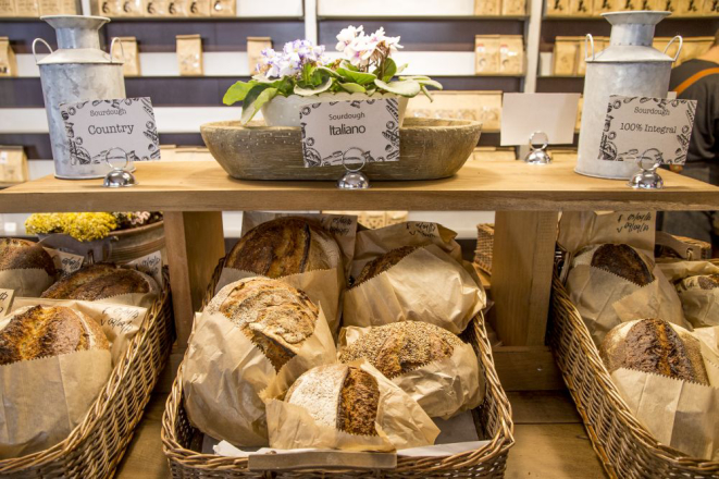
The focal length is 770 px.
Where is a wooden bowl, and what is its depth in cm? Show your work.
Pixel: (287, 150)
Opposite edges: (211, 152), (474, 146)
Apparent span = sqrt((474 - 211)^2 + (152 - 146)^2) = 263 px
Actual span ≈ 40.9 cm
Distance from the camera = focal length * actual span / apparent span = 770 * 40.9 / 263 = 119.7 cm
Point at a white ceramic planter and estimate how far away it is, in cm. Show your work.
Pixel: (295, 102)
Opposite edges: (262, 111), (408, 98)
Apparent span = sqrt((408 - 262)^2 + (111 - 98)^2) = 147 px
Actual span ≈ 23.0 cm
Distance from the camera = focal length * actual span / apparent span = 770 * 23.0 / 147 = 120.5 cm
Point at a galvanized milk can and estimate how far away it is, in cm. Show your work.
Pixel: (619, 78)
Opposite edges: (589, 174), (645, 11)
Apparent span = sqrt((645 - 589)^2 + (174 - 11)^2) = 172 px
Actual span ≈ 26.5 cm
Distance from the camera = focal length * actual span / apparent span = 770 * 26.5 / 172 = 118.6 cm
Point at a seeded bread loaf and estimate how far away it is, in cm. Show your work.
Pixel: (401, 346)
Opposite edges: (339, 354), (461, 341)
Apparent span = sqrt((461 - 339)^2 + (354 - 341)^2) = 123 px
Actual span ≈ 18.3 cm
Distance from the camera = focal length * actual span / apparent span = 770 * 18.3 / 123 = 114.6 cm
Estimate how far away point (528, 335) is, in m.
1.367
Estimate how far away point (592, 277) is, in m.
1.316
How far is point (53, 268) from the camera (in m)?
1.421
